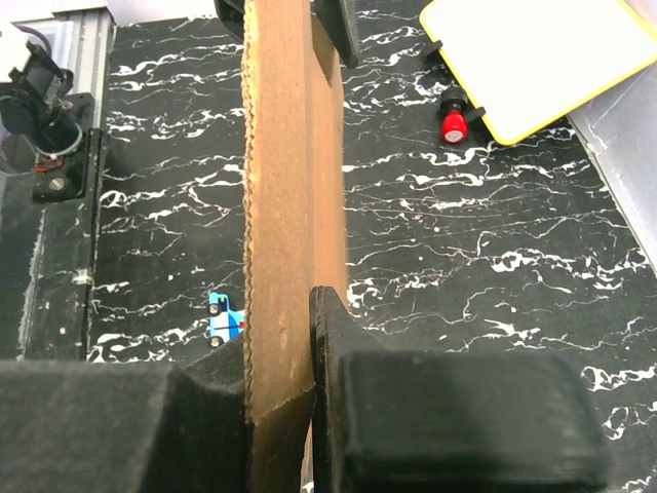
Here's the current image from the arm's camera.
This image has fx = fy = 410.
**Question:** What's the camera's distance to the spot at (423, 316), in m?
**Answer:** The spot at (423, 316) appears at a camera distance of 0.482 m.

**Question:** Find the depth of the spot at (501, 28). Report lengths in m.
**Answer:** The z-distance from the camera to the spot at (501, 28) is 0.595 m.

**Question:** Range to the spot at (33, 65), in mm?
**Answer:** The camera sees the spot at (33, 65) at a depth of 476 mm.

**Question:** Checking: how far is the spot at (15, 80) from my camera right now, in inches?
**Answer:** The spot at (15, 80) appears at a camera distance of 17.9 in.

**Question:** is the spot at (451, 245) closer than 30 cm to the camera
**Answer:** no

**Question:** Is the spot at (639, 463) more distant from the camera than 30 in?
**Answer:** no

